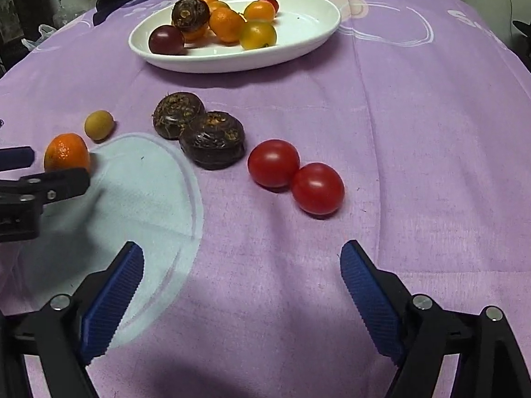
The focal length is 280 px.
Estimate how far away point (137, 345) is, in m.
0.119
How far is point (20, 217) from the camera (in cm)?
10.0
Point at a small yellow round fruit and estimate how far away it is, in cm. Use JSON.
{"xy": [99, 126], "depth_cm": 22.0}
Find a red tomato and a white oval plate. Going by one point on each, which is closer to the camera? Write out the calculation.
Red tomato: at (273, 163), depth ~ 16.2 cm
White oval plate: at (308, 19), depth ~ 32.9 cm
Depths: 16.2 < 32.9
Closer to the camera: red tomato
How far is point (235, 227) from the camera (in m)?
0.161
